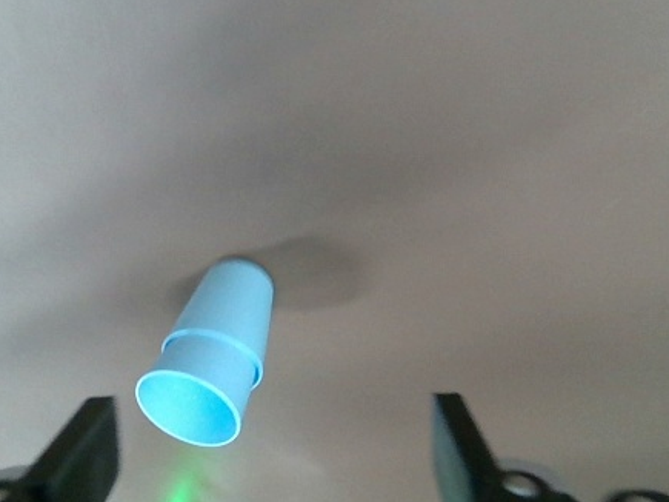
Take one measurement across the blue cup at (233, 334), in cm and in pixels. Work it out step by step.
Physical span ≈ 13.7 cm
Endpoints: (171, 435), (269, 276)
Span in the image = √((269 − 171)² + (435 − 276)²) = 187 px
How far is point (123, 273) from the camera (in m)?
0.522
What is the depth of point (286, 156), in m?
0.413
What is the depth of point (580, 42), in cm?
32.6
